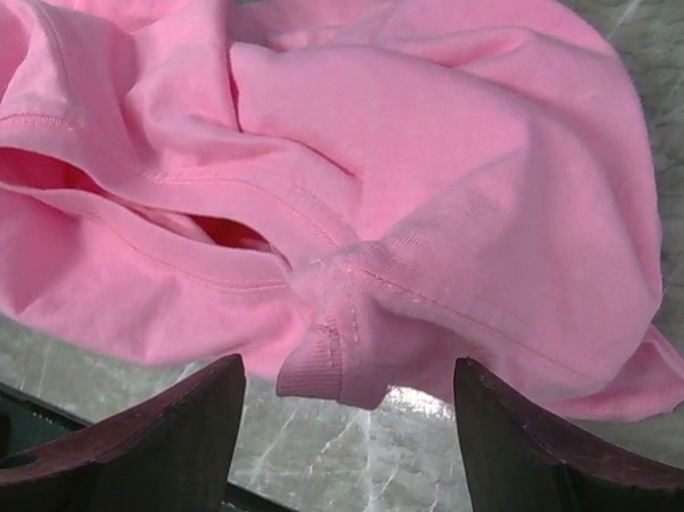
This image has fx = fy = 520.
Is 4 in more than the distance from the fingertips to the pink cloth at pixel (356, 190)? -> Yes
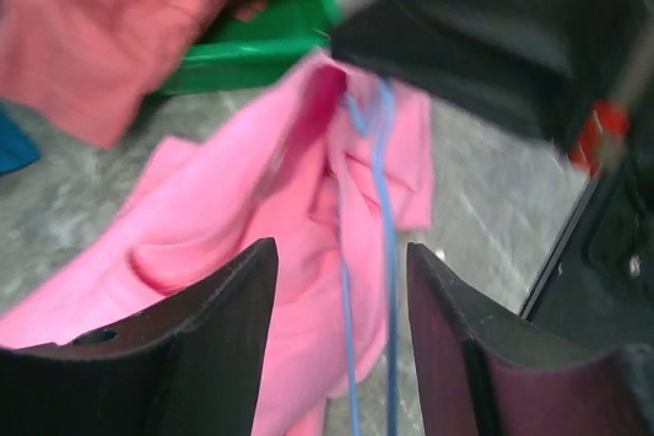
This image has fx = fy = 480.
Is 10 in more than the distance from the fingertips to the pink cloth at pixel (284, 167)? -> Yes
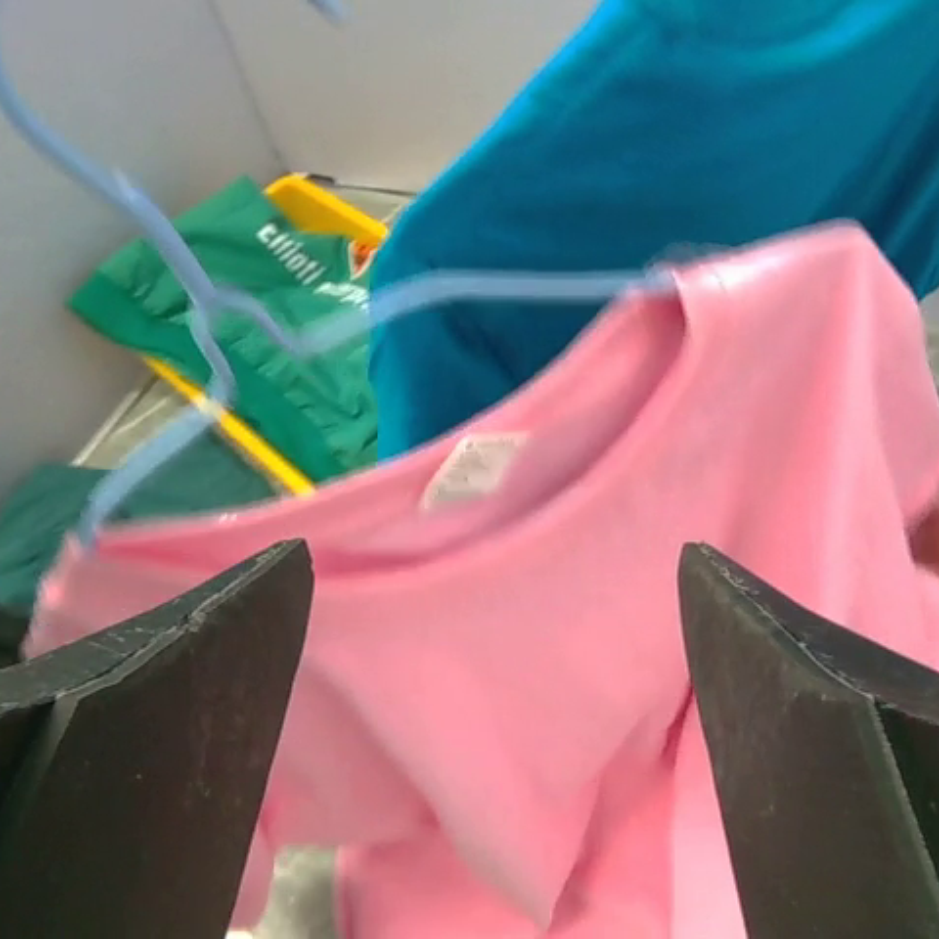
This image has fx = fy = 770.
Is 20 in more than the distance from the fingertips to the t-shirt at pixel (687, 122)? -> Yes
